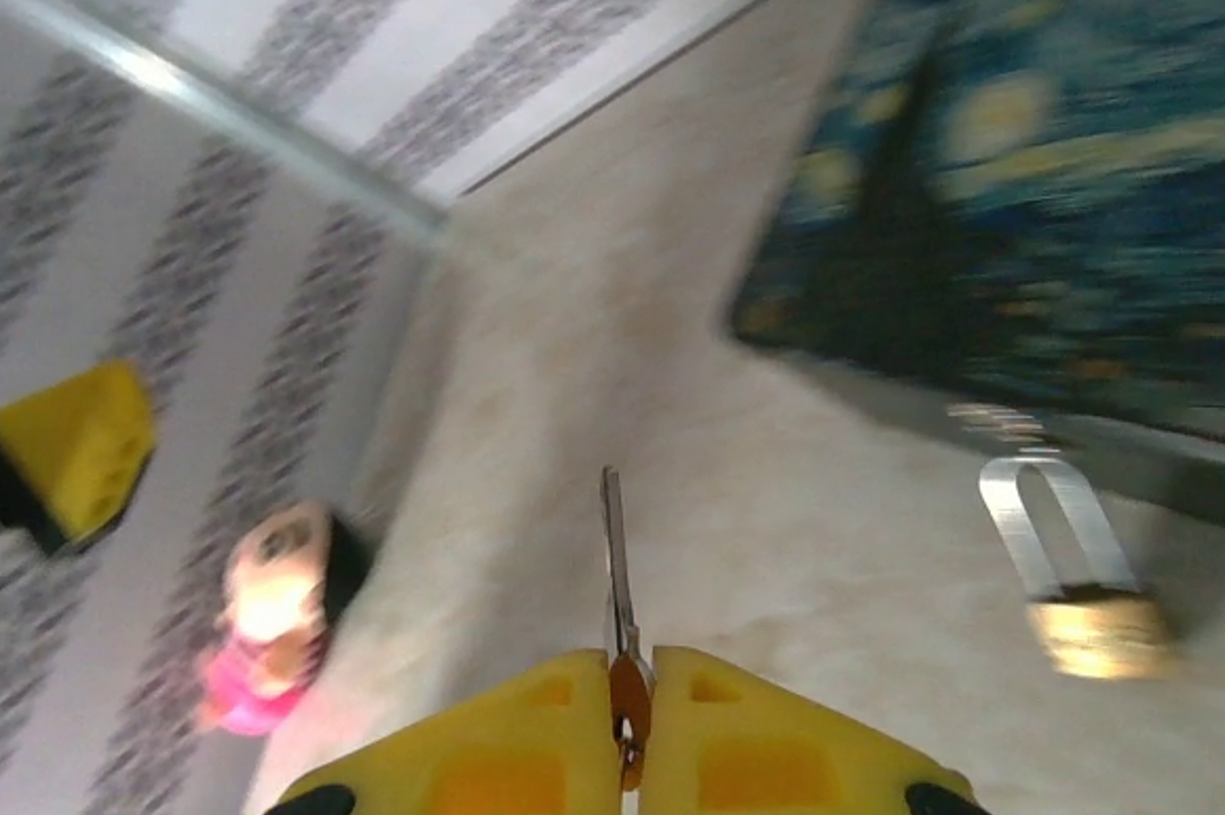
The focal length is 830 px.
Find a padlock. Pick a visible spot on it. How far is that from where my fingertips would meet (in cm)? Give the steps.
Where the fingertips would meet: at (616, 696), depth ≈ 9.3 cm
Padlock: at (1101, 628), depth ≈ 23.6 cm
Forward = object depth − fingertip depth = 23.6 − 9.3 = 14.3 cm
Right of the fingertips ≈ 14.0 cm
Down from the fingertips ≈ 3.5 cm
Distance = √(forward² + right² + down²) = √(14.3² + 14.0² + 3.5²) = 20.3 cm
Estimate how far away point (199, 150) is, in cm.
81.0
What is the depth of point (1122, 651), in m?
0.234
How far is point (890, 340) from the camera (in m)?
0.254
